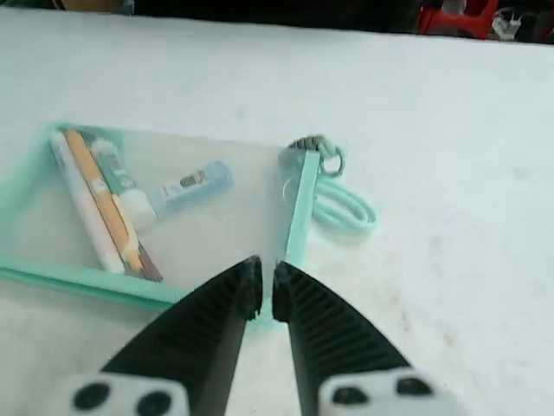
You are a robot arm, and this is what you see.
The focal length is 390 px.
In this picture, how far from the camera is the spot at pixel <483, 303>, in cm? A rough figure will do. about 25cm
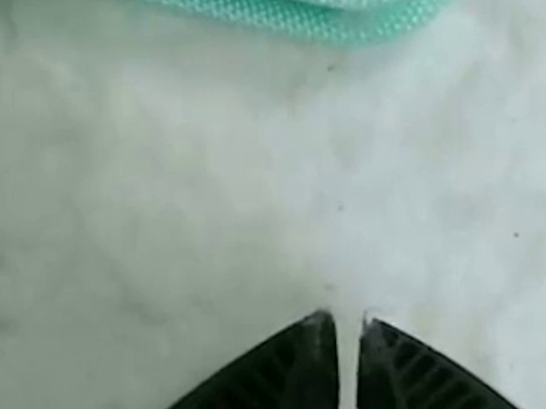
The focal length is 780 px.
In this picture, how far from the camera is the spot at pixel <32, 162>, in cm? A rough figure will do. about 16cm
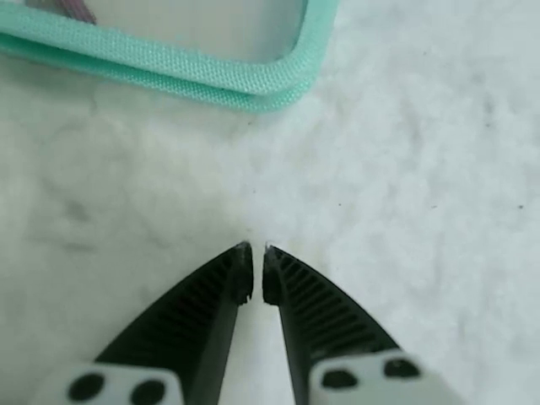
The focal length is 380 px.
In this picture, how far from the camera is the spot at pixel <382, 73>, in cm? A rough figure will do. about 15cm
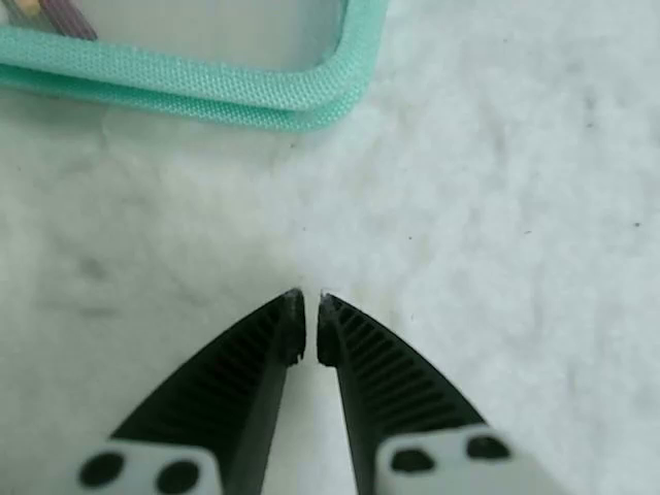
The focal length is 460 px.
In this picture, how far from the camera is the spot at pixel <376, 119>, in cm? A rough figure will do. about 16cm
